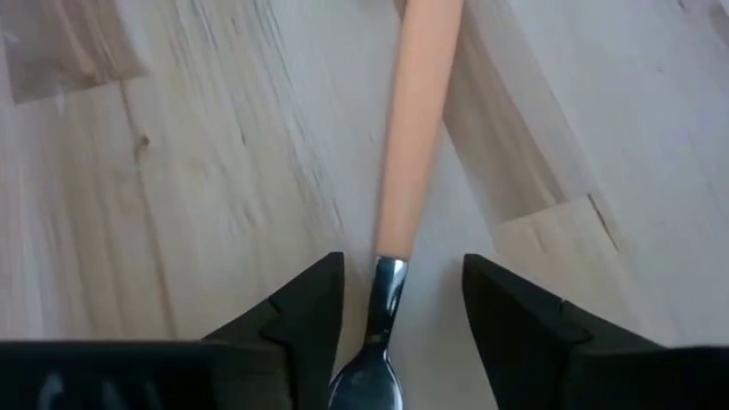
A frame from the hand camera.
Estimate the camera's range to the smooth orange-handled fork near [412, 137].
111 mm
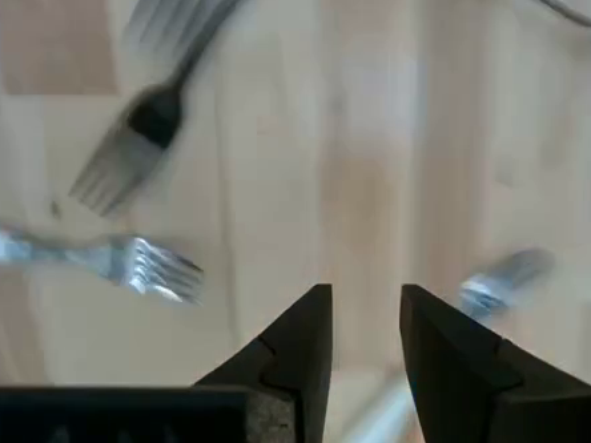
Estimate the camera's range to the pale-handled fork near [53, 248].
206 mm
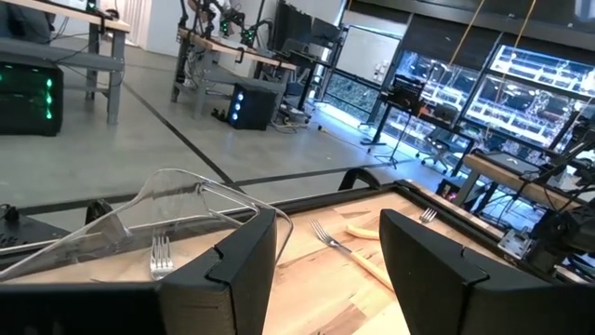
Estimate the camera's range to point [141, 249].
360 mm
